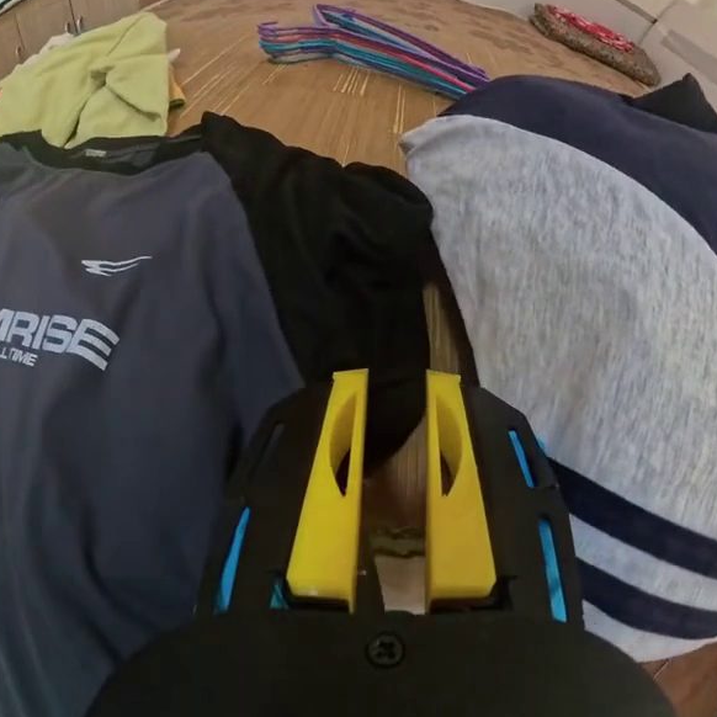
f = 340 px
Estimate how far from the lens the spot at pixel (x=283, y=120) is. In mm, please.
361
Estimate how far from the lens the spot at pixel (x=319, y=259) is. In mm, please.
213
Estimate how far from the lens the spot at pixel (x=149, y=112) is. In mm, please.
319
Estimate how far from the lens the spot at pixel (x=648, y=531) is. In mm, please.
72
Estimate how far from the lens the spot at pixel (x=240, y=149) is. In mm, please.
288
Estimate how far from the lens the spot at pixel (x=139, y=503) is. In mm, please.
146
